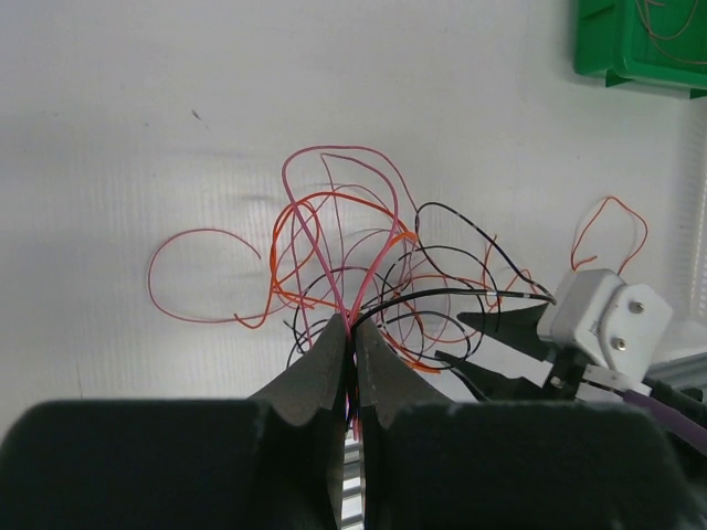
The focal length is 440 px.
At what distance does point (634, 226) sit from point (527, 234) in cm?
17.1

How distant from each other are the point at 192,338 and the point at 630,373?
0.273 metres

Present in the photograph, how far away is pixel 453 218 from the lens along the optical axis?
398 millimetres

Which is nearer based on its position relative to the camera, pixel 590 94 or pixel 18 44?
pixel 18 44

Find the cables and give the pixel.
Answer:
(365,265)

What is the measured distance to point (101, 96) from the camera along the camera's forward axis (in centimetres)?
27.3

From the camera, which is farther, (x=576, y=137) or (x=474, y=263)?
(x=576, y=137)

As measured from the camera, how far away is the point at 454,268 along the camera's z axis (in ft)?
1.333

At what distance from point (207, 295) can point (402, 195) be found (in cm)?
17.9

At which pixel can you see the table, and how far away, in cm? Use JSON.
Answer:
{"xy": [133, 122], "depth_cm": 28.2}

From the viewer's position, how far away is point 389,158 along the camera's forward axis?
362mm

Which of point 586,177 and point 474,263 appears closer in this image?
point 474,263

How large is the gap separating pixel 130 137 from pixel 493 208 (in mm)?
311

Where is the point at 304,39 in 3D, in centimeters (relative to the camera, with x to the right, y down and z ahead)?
(-3.8, -17.2, 31.9)

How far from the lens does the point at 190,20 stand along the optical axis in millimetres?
287

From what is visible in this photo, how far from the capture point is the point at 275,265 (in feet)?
1.099

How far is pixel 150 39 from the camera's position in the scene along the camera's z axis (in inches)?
10.99

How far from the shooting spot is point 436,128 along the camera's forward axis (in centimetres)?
37.7

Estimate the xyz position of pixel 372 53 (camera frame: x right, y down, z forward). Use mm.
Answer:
(14, -174, 343)
